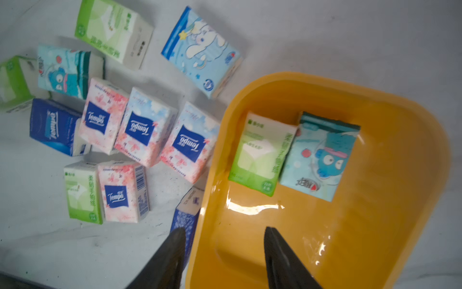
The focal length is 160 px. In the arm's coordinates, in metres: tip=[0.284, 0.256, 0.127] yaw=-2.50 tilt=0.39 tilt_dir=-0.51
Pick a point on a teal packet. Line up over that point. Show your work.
Teal packet: at (318, 157)
Where the gripper would land: (238, 186)
Gap right in the picture ≈ 0.076 m
Gap up in the picture ≈ 0.033 m
Picture right, in the arm's axes = (cos(yaw), sin(yaw)) = (cos(-2.50), sin(-2.50)) = (-0.801, -0.598)
Picture up, in the arm's axes = (-sin(yaw), cos(yaw)) = (0.598, -0.801)
Move = gap right × picture right + gap up × picture up = 0.076 × (-0.801, -0.598) + 0.033 × (0.598, -0.801) = (-0.041, -0.072) m
New position = tip + move = (0.284, 0.256) + (-0.041, -0.072) = (0.243, 0.184) m
Distance to move = √((-0.041)² + (-0.072)²) = 0.083 m
Lined up before the move (within 0.02 m)? 0.083 ≥ 0.02, so no
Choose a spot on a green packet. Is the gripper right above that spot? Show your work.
Green packet: at (267, 136)
Where the gripper would land: (238, 186)
Gap right in the picture ≈ 0.028 m
Gap up in the picture ≈ 0.050 m
Picture right, in the arm's axes = (cos(yaw), sin(yaw)) = (cos(-2.50), sin(-2.50)) = (-0.801, -0.598)
Picture up, in the arm's axes = (-sin(yaw), cos(yaw)) = (0.598, -0.801)
Move = gap right × picture right + gap up × picture up = 0.028 × (-0.801, -0.598) + 0.050 × (0.598, -0.801) = (0.007, -0.057) m
New position = tip + move = (0.284, 0.256) + (0.007, -0.057) = (0.291, 0.199) m
Distance to move = √(0.007² + (-0.057)²) = 0.057 m
Lined up (within 0.02 m)? 0.057 ≥ 0.02, so no
